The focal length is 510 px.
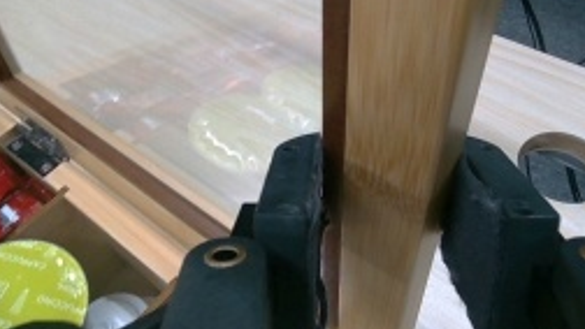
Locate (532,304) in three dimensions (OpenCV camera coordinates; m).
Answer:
(0.036, 0.021, 0.073)

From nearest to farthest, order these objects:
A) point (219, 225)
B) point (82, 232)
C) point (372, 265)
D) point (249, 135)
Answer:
point (372, 265), point (219, 225), point (82, 232), point (249, 135)

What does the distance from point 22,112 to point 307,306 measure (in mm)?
221

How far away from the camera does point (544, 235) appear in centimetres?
7.0

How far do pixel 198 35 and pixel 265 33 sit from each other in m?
0.05

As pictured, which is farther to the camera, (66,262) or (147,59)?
(147,59)

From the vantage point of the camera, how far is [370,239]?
0.319ft

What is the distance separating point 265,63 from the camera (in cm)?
35.9

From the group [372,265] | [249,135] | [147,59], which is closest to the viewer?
[372,265]

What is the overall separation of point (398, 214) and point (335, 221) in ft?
0.05

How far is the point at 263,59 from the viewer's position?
0.36 meters

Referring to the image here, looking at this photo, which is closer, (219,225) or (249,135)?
(219,225)

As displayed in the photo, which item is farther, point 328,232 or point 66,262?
point 66,262

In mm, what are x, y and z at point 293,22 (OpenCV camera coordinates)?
(2, -110, 384)

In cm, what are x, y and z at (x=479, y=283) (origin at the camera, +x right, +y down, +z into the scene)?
(3.0, 1.9, 7.9)

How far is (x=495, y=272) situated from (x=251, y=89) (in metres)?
0.29

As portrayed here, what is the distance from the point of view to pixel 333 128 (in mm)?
88

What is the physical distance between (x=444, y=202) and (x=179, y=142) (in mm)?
254

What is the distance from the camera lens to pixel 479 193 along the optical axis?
7.9 cm

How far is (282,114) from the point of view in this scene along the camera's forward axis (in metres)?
0.33

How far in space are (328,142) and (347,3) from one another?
0.03 meters

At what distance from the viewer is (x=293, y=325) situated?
0.258 ft

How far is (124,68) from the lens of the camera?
37.6cm
